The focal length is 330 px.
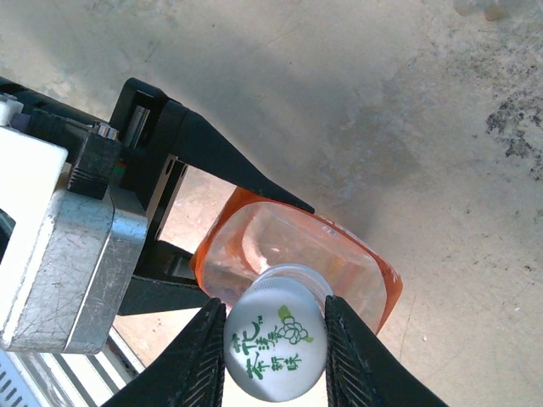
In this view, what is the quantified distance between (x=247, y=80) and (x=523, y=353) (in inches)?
13.16

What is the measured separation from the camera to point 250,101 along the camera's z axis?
1.076ft

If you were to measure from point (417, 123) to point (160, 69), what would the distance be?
26.5cm

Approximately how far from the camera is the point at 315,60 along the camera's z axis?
318 millimetres

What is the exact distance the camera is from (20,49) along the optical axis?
15.63 inches

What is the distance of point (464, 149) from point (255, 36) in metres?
0.225

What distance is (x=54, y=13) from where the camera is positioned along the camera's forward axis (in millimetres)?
392

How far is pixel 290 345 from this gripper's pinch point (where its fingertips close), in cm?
1.1

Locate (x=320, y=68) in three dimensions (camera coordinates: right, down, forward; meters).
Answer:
(0.046, -0.127, 0.317)

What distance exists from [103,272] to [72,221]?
15mm

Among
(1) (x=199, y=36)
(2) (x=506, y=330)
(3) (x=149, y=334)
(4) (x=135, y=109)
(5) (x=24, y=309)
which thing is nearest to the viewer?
(5) (x=24, y=309)

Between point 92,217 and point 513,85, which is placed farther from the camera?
point 513,85

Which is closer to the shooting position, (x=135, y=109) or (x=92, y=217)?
(x=92, y=217)

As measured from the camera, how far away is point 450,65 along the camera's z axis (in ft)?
0.958

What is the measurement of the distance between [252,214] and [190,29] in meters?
0.283

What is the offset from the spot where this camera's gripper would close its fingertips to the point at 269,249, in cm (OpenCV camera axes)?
(-0.3, -1.0, 6.0)

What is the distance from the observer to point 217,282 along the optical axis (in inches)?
6.07

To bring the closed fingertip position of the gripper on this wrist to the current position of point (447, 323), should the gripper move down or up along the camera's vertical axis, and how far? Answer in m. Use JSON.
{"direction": "down", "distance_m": 0.068}

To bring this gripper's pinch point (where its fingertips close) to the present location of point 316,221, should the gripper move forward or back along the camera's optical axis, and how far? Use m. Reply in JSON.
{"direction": "forward", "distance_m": 0.063}

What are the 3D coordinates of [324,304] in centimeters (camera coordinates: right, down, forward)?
(1.6, 3.1, 9.9)

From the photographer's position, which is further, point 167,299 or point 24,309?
point 167,299

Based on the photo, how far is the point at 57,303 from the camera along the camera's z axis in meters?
0.079

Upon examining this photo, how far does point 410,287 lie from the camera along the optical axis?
0.918 ft

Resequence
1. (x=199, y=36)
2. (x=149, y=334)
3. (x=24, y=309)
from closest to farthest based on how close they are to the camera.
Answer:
(x=24, y=309)
(x=149, y=334)
(x=199, y=36)

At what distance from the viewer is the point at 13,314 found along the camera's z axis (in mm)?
77

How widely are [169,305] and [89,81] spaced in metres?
0.326

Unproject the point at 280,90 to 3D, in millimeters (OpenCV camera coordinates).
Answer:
(9, -108, 323)
